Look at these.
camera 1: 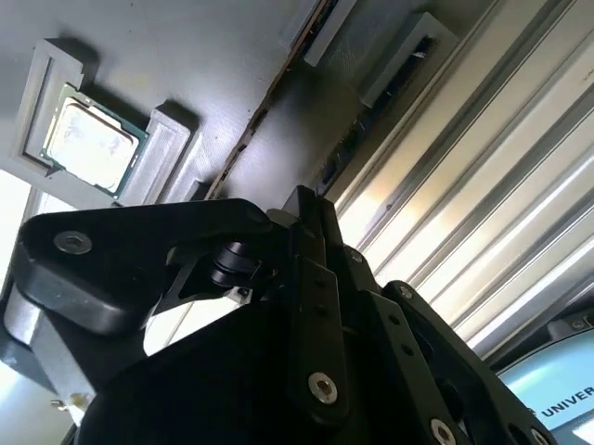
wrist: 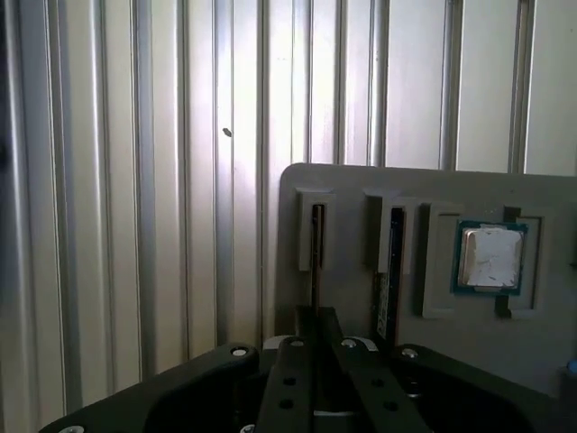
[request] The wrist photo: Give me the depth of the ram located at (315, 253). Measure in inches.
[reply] It's about 6.8 inches away.
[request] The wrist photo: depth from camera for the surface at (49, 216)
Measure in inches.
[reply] Roughly 7.0 inches from the viewpoint.
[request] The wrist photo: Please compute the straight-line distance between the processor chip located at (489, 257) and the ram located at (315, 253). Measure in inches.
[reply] They're about 3.4 inches apart.
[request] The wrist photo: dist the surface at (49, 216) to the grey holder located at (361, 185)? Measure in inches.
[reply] 6.2 inches or so.
